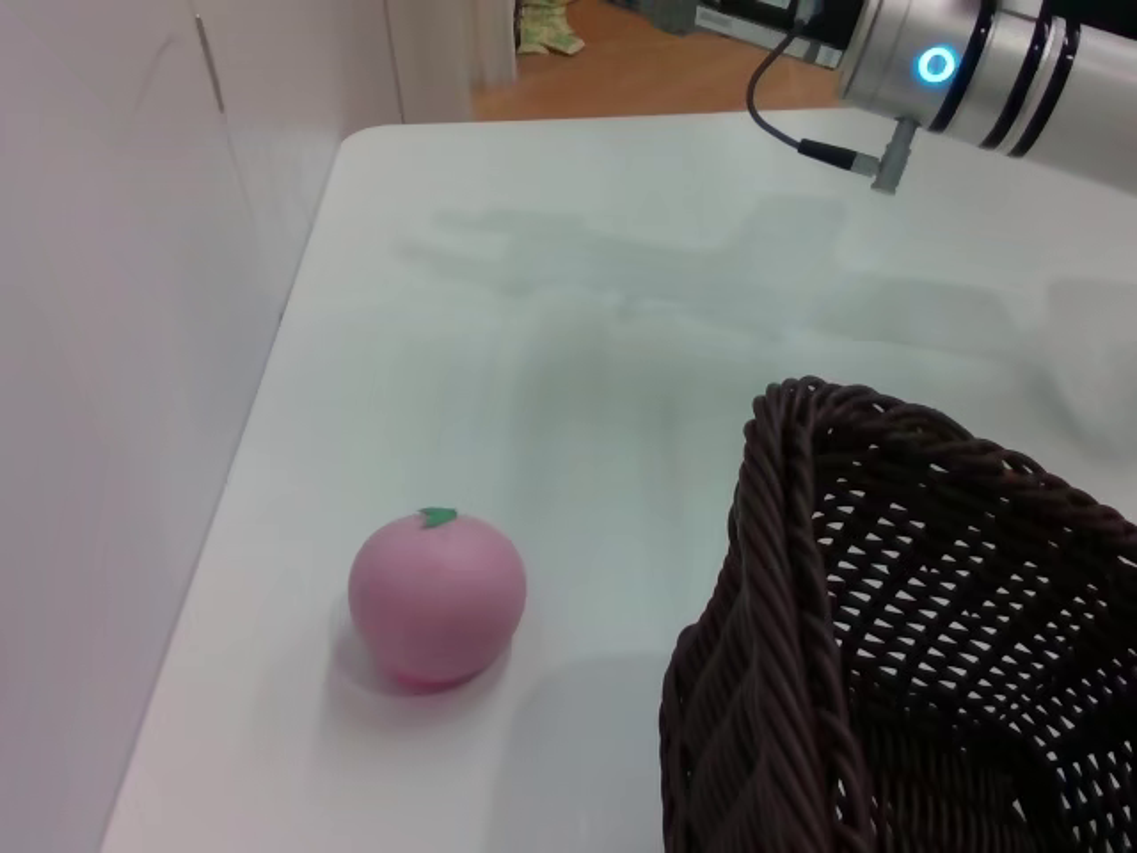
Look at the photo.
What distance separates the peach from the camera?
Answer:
0.364 metres.
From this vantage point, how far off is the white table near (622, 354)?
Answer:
0.565 metres.
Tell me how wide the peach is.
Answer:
0.065 metres.
